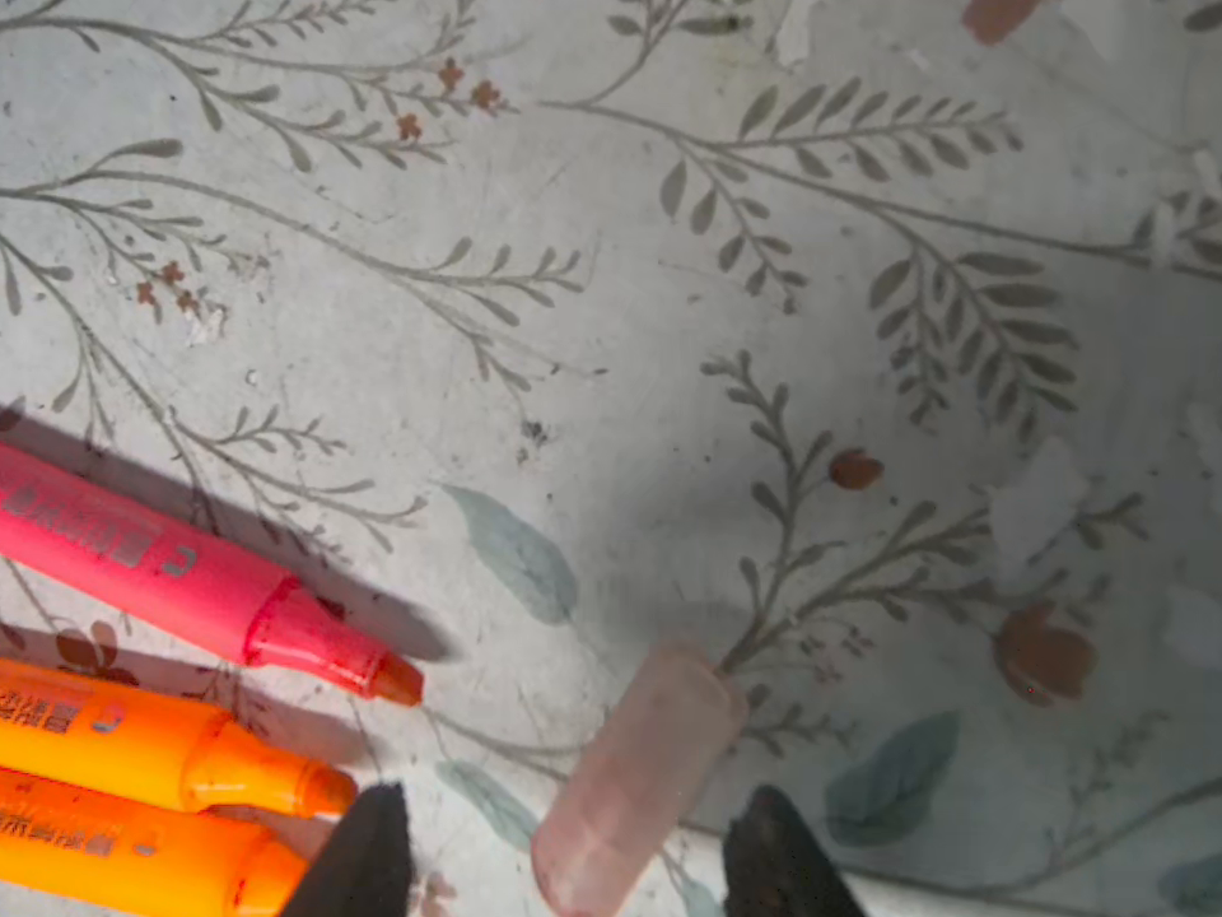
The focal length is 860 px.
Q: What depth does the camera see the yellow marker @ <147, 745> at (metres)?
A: 0.136m
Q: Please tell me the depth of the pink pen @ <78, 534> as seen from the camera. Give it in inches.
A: 5.4in
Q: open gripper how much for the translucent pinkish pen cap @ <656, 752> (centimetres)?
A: 1.5cm
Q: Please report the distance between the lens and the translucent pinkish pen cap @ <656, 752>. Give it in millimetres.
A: 119mm
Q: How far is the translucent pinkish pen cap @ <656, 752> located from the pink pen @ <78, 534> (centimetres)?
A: 9.5cm
